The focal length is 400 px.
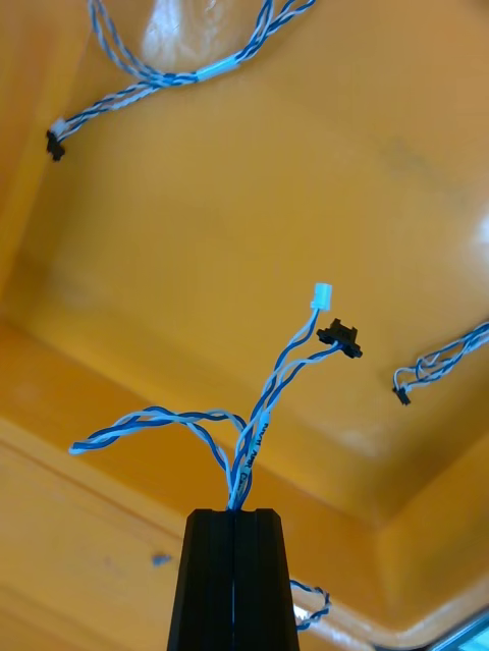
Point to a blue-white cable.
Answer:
(267, 401)

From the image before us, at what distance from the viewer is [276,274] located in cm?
22.3

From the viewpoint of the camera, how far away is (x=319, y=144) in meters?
0.20

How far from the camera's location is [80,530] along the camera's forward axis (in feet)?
1.07

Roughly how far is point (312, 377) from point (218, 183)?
0.405 feet

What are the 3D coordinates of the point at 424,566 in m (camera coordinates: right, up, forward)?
(0.107, -0.143, 0.238)

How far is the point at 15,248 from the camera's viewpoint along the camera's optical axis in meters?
0.23

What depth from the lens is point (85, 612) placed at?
1.206ft

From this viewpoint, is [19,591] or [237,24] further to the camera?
[19,591]

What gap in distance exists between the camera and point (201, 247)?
0.731 feet

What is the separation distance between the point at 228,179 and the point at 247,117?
3.0 centimetres

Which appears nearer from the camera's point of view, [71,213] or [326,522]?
[71,213]

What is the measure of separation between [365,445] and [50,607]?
343 millimetres

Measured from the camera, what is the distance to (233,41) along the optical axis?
18.4cm

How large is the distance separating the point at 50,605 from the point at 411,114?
0.48 metres

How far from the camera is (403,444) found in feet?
0.83

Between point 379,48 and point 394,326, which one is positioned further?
point 394,326

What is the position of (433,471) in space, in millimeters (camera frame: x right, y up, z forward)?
(121, -93, 258)
